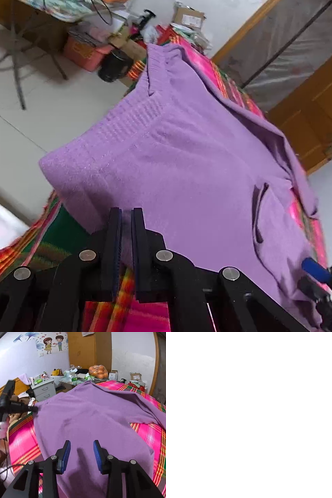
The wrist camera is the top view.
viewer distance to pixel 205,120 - 0.27 metres.
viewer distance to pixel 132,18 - 1.31 metres.
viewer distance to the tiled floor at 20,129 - 0.79 metres.
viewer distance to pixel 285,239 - 0.26 metres.
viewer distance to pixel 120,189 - 0.13 metres.
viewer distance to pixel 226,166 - 0.24 metres.
